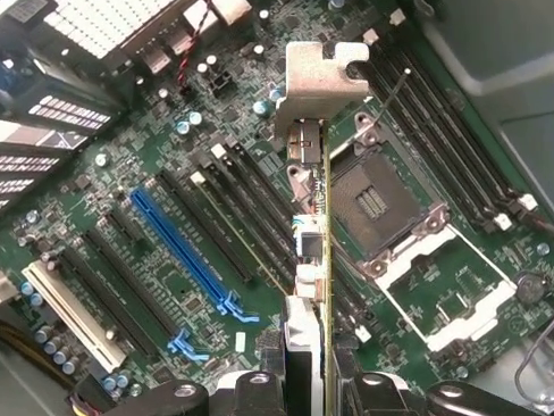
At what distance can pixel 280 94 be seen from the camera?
0.281 m

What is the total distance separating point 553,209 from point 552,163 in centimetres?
4.7

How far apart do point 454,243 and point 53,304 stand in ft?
0.865

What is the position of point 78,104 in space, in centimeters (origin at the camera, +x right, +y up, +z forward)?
(-9.9, 5.2, 22.3)

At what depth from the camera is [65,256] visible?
0.933 ft

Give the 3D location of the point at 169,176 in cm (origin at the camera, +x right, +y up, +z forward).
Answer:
(-6.7, 2.0, 28.2)

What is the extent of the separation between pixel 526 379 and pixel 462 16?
259 millimetres

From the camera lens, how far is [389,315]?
0.991 feet

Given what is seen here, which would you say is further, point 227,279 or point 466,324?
point 227,279

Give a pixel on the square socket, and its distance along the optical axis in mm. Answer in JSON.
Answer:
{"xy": [384, 200], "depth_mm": 293}

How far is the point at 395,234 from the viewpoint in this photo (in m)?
0.295

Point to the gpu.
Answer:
(310, 241)

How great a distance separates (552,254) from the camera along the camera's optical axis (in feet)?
0.993

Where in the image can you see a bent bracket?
(324, 74)

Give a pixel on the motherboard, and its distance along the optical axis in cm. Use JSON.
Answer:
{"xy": [135, 218], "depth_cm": 29.2}

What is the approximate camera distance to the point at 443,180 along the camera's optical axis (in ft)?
0.961

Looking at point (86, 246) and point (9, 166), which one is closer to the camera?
point (9, 166)

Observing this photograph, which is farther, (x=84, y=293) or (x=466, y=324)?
(x=84, y=293)

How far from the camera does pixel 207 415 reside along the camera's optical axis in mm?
103

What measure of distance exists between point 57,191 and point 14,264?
0.185 ft

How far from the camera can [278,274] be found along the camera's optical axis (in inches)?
11.49
